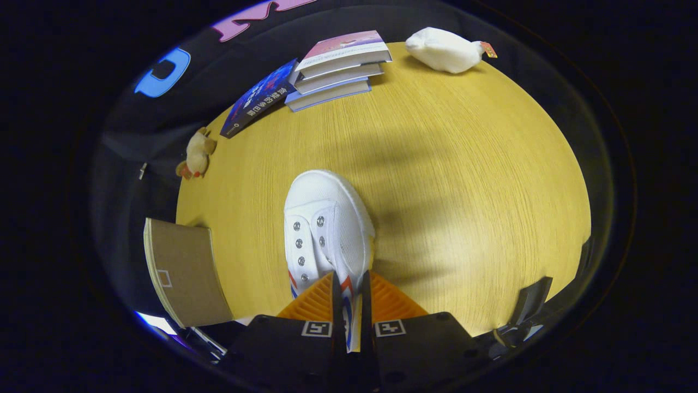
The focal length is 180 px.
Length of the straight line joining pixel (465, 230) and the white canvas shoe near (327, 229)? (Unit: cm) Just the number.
14.5
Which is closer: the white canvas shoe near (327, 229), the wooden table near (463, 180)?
white canvas shoe
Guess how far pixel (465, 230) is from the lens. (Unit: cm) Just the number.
16.6
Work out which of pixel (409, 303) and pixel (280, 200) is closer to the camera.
pixel (409, 303)
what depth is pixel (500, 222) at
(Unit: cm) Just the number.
15.1
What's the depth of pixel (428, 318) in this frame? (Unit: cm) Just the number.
6.4
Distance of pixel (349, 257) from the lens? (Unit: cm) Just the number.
13.4
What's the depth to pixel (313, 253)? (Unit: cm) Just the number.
14.3
